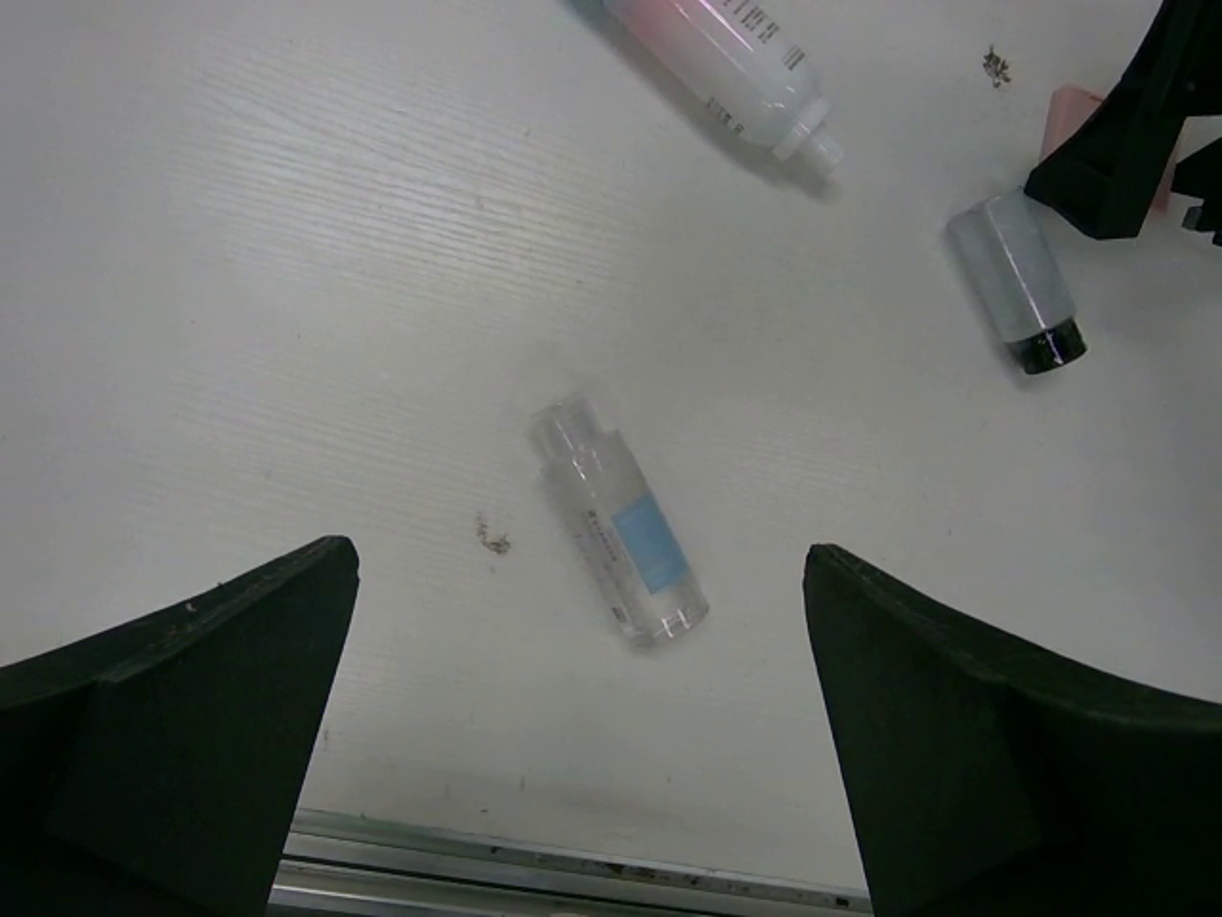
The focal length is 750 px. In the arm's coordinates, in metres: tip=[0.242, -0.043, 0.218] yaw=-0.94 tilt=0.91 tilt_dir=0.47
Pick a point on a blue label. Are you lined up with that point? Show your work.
Blue label: at (642, 526)
Where the gripper would land if lowered vertically: (508, 510)
Gap right in the picture ≈ 0.054 m
Gap up in the picture ≈ -0.005 m
Picture right, in the arm's axes = (cos(yaw), sin(yaw)) = (cos(-0.94), sin(-0.94)) = (0.590, -0.808)
Picture up, in the arm's axes = (-sin(yaw), cos(yaw)) = (0.808, 0.590)
Move = gap right * picture right + gap up * picture up = 0.054 * (0.590, -0.808) + (-0.005) * (0.808, 0.590) = (0.028, -0.047) m
Target = tip + move = (0.242, -0.043) + (0.028, -0.047) = (0.270, -0.090) m
Distance to move = sqrt(0.028^2 + (-0.047)^2) = 0.055 m
Lined up (within 0.02 m)? 0.055 >= 0.02, so no
